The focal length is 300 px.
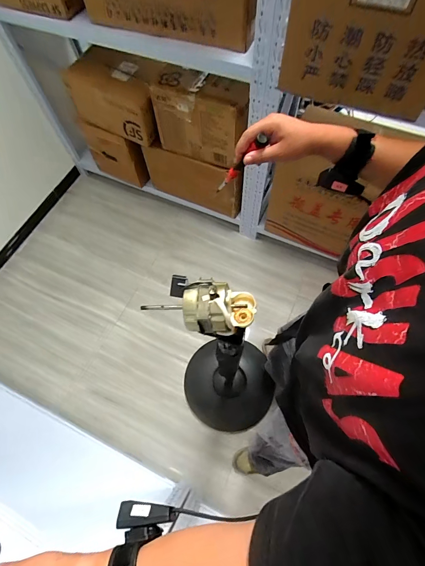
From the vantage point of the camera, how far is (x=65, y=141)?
170.8 cm

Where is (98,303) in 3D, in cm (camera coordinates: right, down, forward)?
(-60.7, 11.0, 159.7)

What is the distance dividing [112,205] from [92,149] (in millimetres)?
333

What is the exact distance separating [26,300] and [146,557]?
1.579 m

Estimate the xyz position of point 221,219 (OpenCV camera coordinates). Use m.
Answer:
(0.050, -0.355, 1.677)

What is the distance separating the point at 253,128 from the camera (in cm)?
45.0

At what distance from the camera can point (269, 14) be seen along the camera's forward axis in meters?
0.813

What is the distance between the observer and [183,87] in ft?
3.759

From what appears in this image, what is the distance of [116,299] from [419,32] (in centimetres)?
149.7

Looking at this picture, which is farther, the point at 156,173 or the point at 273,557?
the point at 156,173

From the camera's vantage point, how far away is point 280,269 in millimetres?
1661

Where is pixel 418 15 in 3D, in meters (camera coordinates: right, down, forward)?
(0.436, -0.565, 0.636)

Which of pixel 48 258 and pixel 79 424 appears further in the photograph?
pixel 48 258

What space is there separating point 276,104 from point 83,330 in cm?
131.7

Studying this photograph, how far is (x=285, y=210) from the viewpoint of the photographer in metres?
1.346

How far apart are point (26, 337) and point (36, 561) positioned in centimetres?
137.9

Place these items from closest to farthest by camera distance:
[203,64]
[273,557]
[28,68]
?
[273,557] → [203,64] → [28,68]

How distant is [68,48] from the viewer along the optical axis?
1.180 meters

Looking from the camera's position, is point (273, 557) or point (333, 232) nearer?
point (273, 557)

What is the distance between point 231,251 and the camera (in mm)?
1712

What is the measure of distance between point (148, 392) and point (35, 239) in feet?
3.559

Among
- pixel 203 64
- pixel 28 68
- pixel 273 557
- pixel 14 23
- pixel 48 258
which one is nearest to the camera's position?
pixel 273 557

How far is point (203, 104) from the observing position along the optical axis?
1.136m
